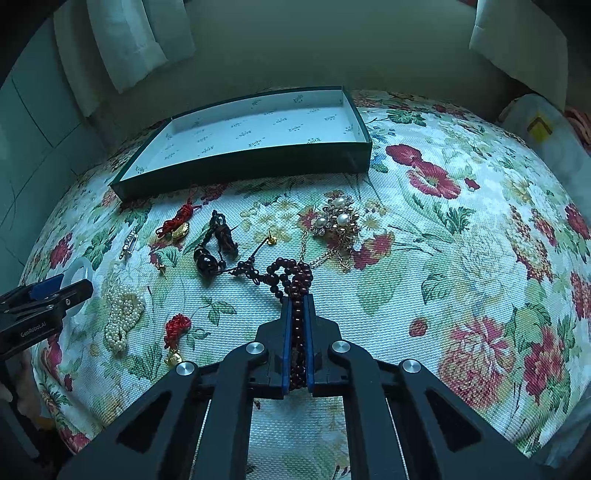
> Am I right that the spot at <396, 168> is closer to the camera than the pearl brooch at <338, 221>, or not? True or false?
False
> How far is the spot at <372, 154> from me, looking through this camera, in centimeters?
23.3 cm
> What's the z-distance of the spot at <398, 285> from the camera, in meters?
0.144 m
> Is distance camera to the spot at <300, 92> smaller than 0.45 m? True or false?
True
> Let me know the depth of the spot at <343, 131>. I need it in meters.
0.266 m
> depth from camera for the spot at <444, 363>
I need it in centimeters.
10.8 cm
